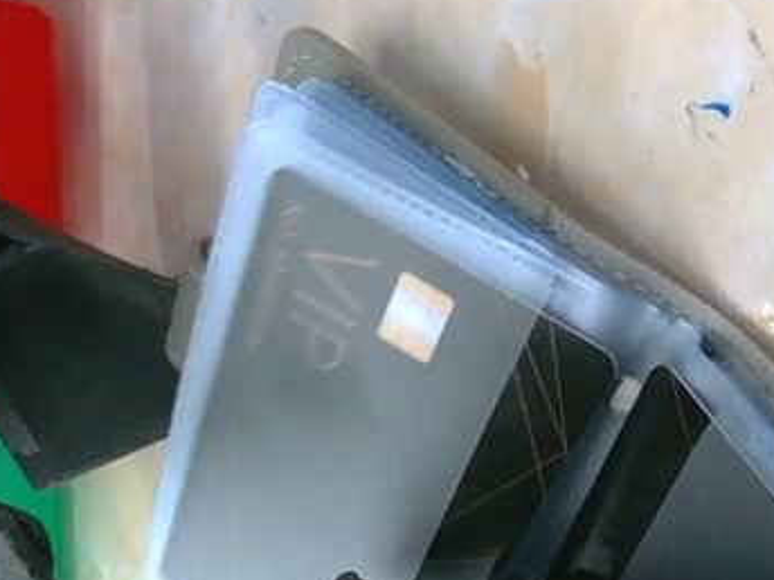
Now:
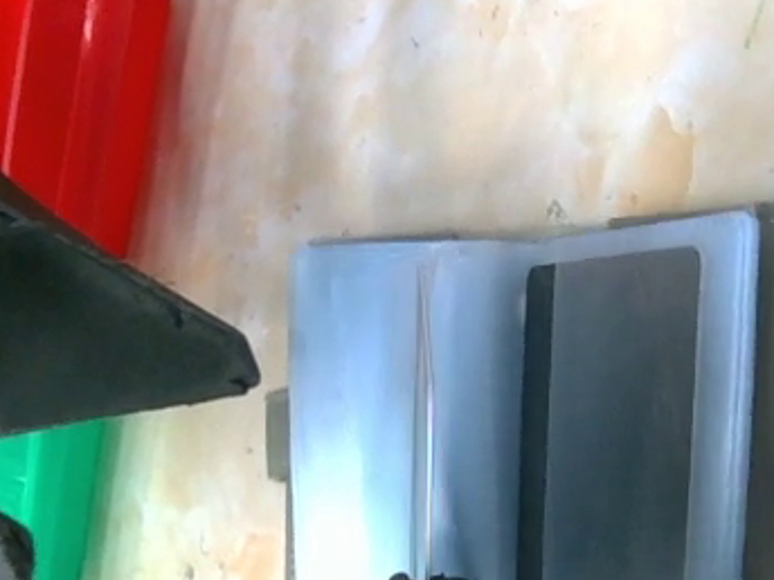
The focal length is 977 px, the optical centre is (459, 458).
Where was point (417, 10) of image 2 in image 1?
out of view
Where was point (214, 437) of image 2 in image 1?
[149, 485]
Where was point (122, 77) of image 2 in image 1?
[3, 111]
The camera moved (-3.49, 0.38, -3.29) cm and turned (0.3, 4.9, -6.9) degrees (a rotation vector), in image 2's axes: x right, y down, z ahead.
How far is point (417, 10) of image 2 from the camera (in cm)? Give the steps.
In image 1: out of view, so can't triangulate
Depth ≈ 22.1 cm
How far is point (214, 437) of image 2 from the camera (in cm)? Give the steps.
In image 1: (149, 485)
Lens distortion: small
Without the rotation = (149, 485) rotated by (-0.3, -4.9, 6.9) degrees = (53, 447)
Disparity in x = 53 − 214 = -161 px
Pixels from centre = 53 − 459 = -406 px
Depth = (focal length × move right − pixels from centre × move ahead) ÷ disparity = (977 × (-3.49) − (-406) × (-3.29)) ÷ (-161) = (-3409.73 − 1335.74) ÷ (-161) = -4745.47 ÷ (-161) = 29.5 cm
